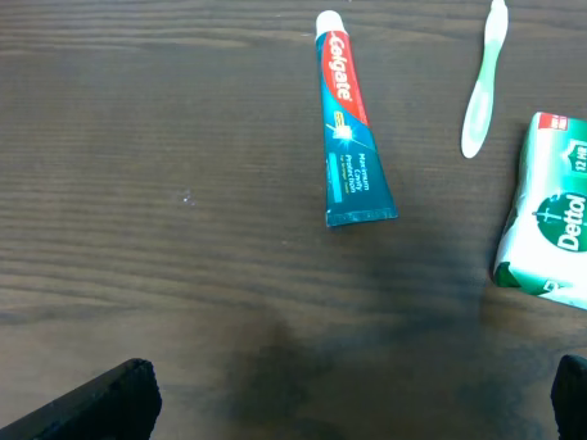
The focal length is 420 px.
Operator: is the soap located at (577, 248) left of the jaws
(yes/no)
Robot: No.
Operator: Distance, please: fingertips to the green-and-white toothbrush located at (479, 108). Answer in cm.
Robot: 18.3 centimetres.
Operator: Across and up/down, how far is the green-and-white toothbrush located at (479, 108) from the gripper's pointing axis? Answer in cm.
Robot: Right: 7.4 centimetres, up: 3.3 centimetres.
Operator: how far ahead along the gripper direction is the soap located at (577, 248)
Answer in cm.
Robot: 7.1 centimetres.
